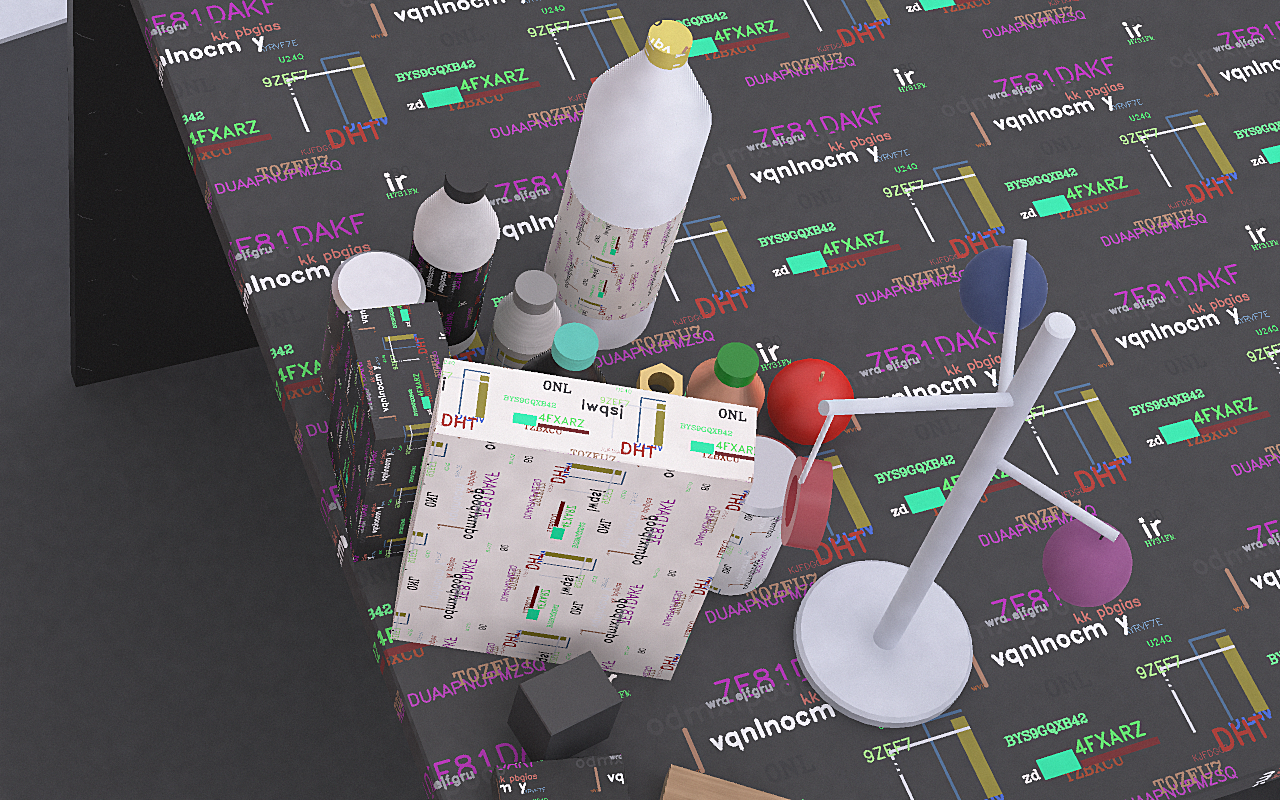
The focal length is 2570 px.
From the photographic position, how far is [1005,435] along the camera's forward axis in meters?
1.59

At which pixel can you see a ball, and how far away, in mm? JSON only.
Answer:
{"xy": [1086, 565], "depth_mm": 1617}

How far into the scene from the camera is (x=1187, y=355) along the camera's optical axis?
2045 mm

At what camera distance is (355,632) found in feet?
8.83

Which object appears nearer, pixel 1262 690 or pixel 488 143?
pixel 1262 690

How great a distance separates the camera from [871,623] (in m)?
1.84

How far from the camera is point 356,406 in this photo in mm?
1727

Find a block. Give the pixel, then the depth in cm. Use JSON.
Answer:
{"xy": [564, 709], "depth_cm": 171.1}

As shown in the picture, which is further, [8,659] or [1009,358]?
[8,659]

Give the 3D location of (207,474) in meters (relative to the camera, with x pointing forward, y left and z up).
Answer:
(2.761, 0.464, -0.080)

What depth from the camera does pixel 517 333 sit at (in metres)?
1.83

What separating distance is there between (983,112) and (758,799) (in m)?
0.68

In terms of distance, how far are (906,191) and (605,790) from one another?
0.61m

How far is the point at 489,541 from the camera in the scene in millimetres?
1662

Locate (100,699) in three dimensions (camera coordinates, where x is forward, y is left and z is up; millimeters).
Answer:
(2599, 545, -303)

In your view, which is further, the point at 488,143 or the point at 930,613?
the point at 488,143

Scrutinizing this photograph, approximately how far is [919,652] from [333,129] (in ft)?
2.02

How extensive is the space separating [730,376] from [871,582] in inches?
7.52

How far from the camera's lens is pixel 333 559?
2733 mm
